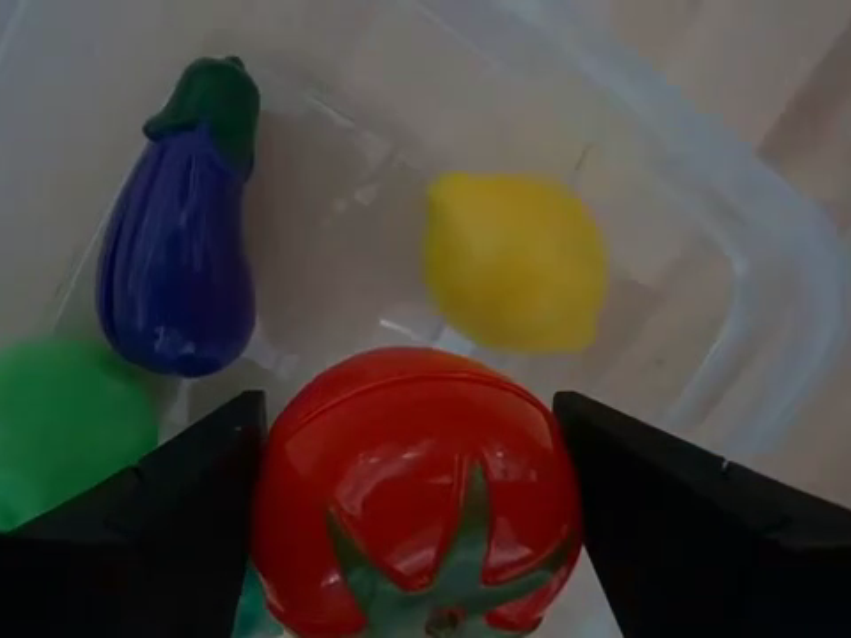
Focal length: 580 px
Tell me if the yellow lemon at (515, 241) is wider than 3 cm. yes
Distance of the yellow lemon at (515, 241) from the lens, in cm? Tell me briefly. The camera sees the yellow lemon at (515, 241) at a depth of 13.0 cm.
